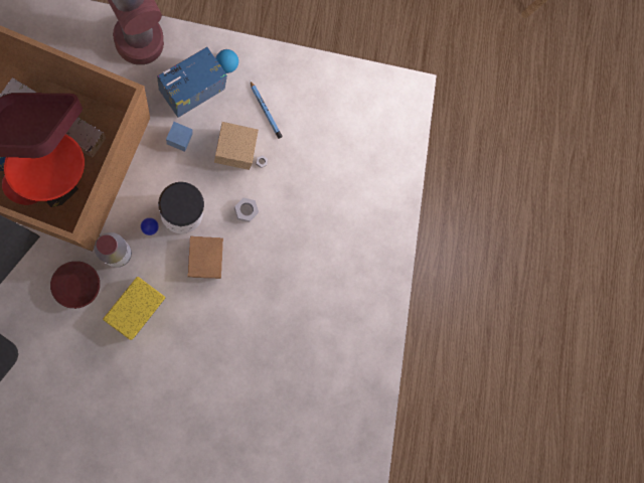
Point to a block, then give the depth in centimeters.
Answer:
(179, 136), 111.5 centimeters

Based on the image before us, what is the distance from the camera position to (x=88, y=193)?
1.10m

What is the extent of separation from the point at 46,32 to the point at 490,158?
4.984ft

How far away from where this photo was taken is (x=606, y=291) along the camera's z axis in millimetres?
2235

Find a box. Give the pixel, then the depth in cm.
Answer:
(205, 257), 110.6 cm

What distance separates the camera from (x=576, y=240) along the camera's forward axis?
2232mm

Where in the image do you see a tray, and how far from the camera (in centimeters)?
[23, 125], 98.5 centimeters

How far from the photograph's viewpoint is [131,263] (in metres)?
1.11

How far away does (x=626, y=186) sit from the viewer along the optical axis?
90.41 inches

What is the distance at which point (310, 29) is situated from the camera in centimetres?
211.1

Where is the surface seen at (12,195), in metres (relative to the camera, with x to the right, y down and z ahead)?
(-0.482, -0.071, 0.978)

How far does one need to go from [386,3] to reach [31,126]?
151.4 cm

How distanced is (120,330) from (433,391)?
1.27m

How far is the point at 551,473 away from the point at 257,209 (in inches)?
61.01

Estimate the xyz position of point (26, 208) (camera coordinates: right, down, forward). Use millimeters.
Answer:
(-507, -56, 1079)

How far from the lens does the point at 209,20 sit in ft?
6.70

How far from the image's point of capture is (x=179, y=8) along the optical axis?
6.647ft
